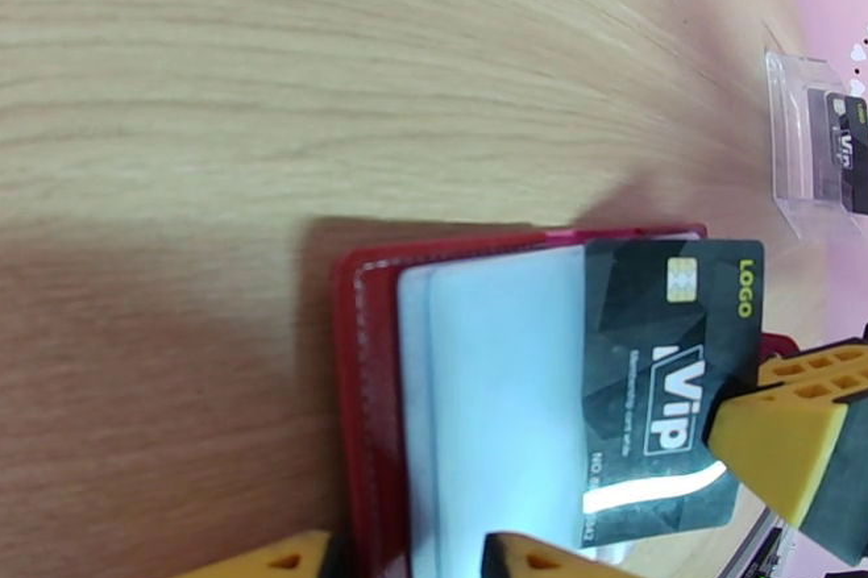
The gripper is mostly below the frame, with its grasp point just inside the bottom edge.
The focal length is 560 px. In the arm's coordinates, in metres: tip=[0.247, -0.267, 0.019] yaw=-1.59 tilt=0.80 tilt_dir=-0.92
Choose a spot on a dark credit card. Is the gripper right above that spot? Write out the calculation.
Dark credit card: pixel (663, 385)
Where the gripper would land: (404, 547)
Error right in the image ≈ 0.074 m
Error up in the image ≈ 0.022 m
Image right, in the arm's axes = (cos(yaw), sin(yaw)) = (cos(-1.59), sin(-1.59)) = (-0.019, -1.000)
Image up, in the arm's axes = (-sin(yaw), cos(yaw)) = (1.000, -0.019)
Move = error right × image right + error up × image up = 0.074 × (-0.019, -1.000) + 0.022 × (1.000, -0.019) = (0.021, -0.074) m
Target = tip + move = (0.247, -0.267) + (0.021, -0.074) = (0.268, -0.341) m
Distance to move = √(0.021² + (-0.074)²) = 0.077 m
Lined up (within 0.02 m)? 0.077 ≥ 0.02, so no
